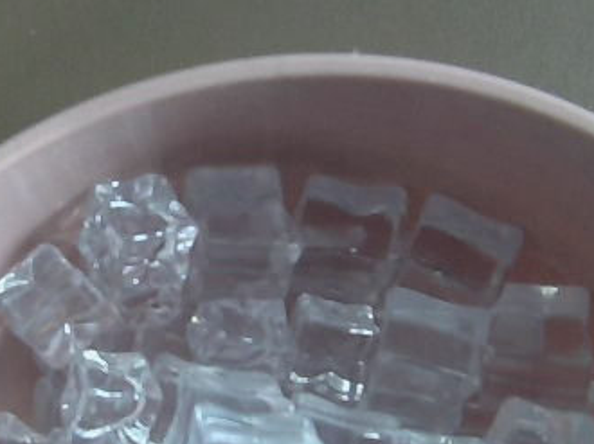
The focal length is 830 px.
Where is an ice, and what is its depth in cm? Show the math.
Pixel: (54, 310)
Edge pixels: (18, 267), (86, 345)
Size in the image = √((86 - 18)² + (345 - 267)²) = 103 px
Actual size ≈ 2.3 cm
Distance = focal length × actual size / size in the image = 830 × 2.3 / 103 = 18.5 cm
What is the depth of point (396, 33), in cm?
22.5
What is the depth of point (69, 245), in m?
0.18
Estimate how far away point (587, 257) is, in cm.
17.2
